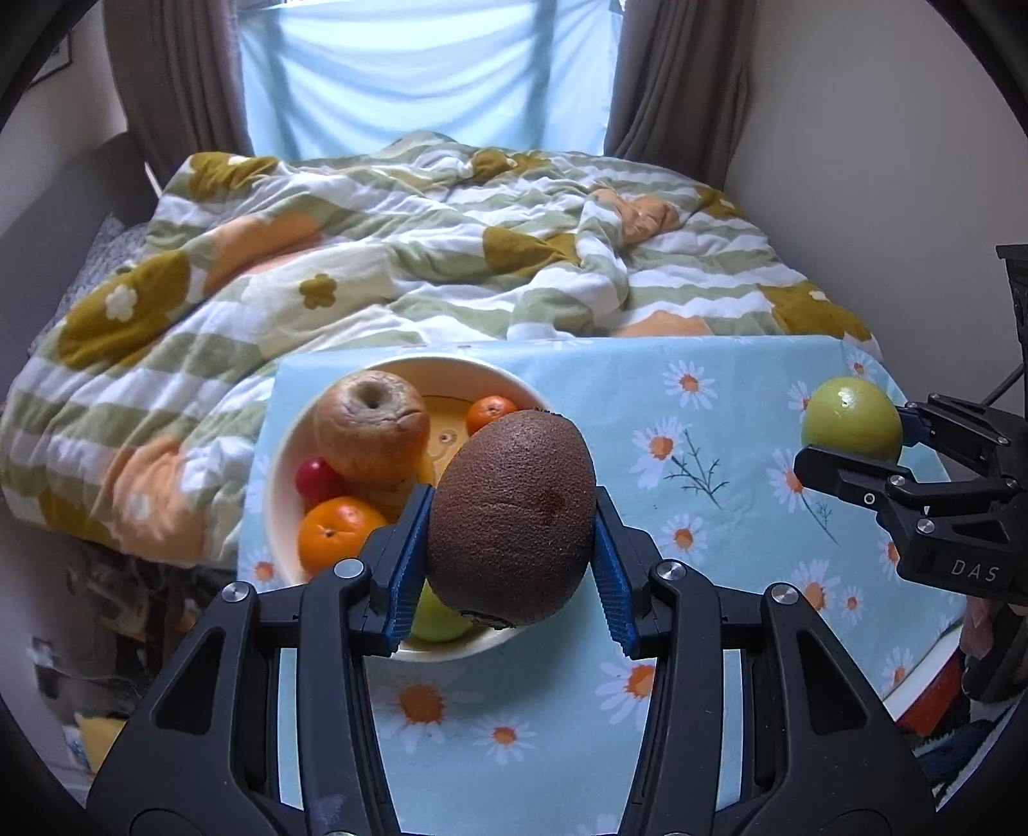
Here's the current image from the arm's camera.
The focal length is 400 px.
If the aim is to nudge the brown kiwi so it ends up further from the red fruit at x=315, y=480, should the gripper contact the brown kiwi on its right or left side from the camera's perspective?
Left

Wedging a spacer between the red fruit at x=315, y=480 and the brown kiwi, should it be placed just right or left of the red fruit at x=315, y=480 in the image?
Right

